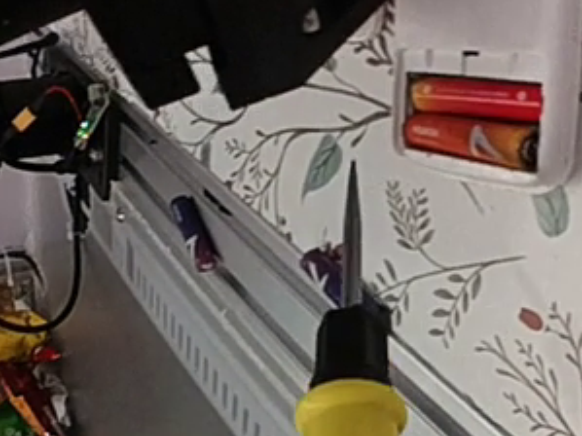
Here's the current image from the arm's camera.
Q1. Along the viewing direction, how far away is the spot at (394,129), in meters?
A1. 0.186 meters.

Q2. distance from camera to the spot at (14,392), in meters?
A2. 0.691 meters.

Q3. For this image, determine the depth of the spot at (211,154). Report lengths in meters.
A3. 0.323 meters.

